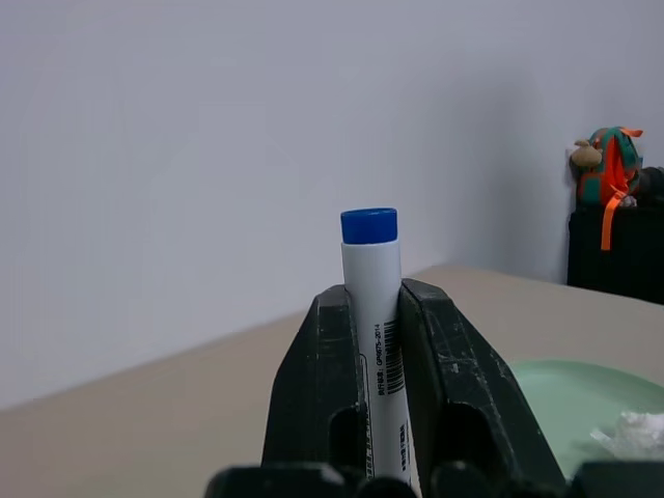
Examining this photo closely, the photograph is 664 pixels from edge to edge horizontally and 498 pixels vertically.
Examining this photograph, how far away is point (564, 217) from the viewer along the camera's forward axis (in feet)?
3.636

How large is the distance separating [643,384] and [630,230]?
771 millimetres

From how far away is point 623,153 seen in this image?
1.011 meters

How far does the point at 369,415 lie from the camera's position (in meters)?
0.096

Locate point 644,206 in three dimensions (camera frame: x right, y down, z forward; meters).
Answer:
(0.759, -0.109, 0.983)

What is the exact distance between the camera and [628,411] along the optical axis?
372 millimetres

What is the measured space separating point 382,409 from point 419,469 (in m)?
0.024

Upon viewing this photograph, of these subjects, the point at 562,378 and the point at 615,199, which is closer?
the point at 562,378

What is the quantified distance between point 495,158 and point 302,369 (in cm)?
96.1

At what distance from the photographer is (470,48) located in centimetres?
82.8

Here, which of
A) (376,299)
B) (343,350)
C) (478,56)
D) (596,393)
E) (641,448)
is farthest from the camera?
(478,56)

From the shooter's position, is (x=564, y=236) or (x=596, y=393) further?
(x=564, y=236)

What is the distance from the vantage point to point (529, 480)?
0.172 ft

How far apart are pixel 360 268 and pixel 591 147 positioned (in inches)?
45.69

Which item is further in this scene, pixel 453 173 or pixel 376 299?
pixel 453 173

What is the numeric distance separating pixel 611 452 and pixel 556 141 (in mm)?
886

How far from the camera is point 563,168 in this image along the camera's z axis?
105.6cm

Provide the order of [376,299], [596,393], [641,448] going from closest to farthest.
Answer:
[376,299] → [641,448] → [596,393]

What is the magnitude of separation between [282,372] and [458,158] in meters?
0.875

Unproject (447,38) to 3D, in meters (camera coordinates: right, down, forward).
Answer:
(0.227, -0.422, 0.801)

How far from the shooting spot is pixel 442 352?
6.7 cm

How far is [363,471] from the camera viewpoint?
6.2 centimetres

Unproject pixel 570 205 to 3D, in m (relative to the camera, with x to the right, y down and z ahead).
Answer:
(0.648, -0.125, 1.109)
